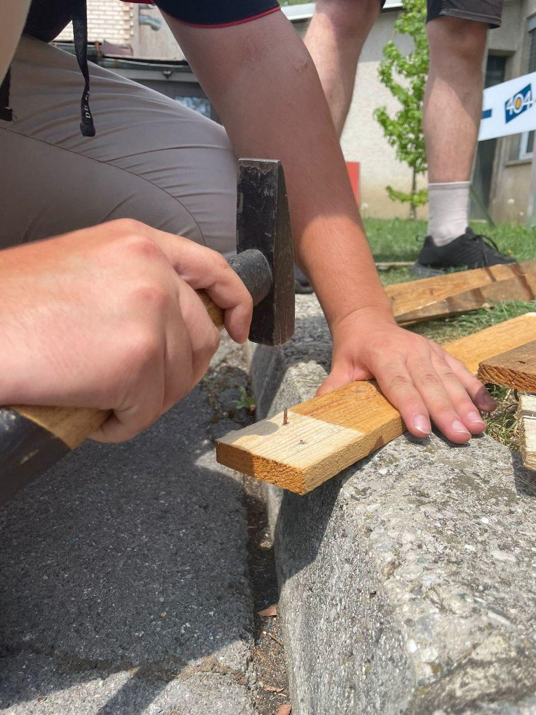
I need the width of the white sock. Answer: 0.09 metres
what is distance of the white sock to the camera Answer: 2.08 metres
In the actual world, the black sneaker at (458, 255) is how far from the white sock at (447, 211)? Answer: 0.11 metres
